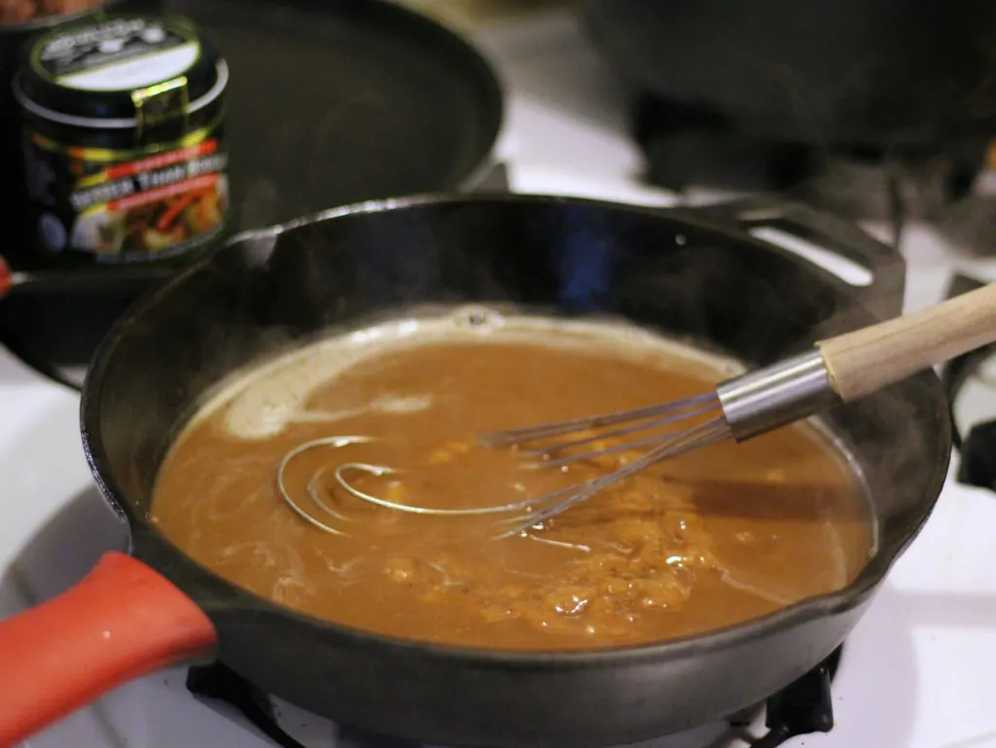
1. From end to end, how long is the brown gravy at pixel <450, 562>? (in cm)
around 22.7 cm
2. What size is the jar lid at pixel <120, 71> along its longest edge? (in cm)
around 7.5 cm
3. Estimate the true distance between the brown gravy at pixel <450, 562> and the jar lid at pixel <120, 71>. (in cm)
around 22.6 cm
